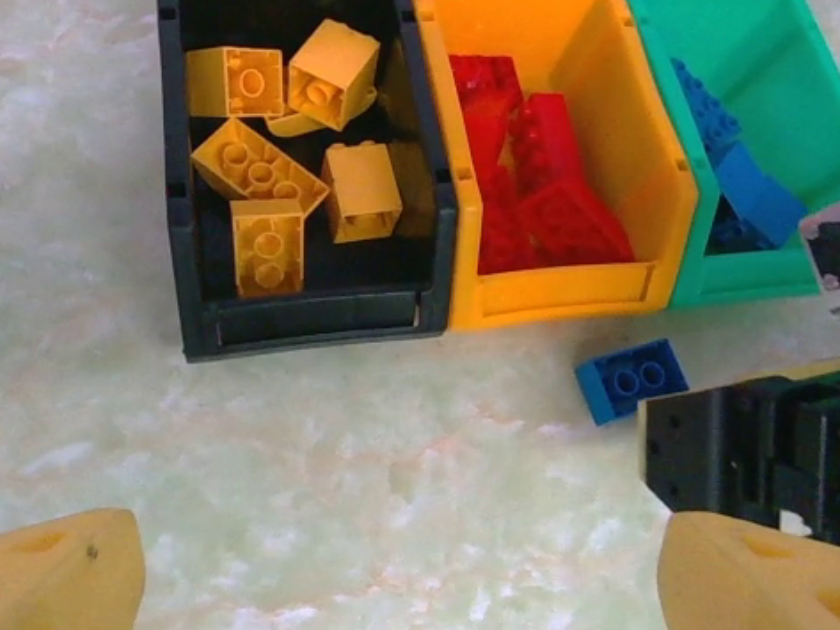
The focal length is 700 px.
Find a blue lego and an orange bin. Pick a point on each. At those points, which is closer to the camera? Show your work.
Blue lego: at (631, 375), depth ~ 35.4 cm
Orange bin: at (563, 23), depth ~ 39.6 cm
Depths: 35.4 < 39.6
Answer: blue lego
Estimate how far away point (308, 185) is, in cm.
35.7
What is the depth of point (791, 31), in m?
0.41
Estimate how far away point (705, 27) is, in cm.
42.1
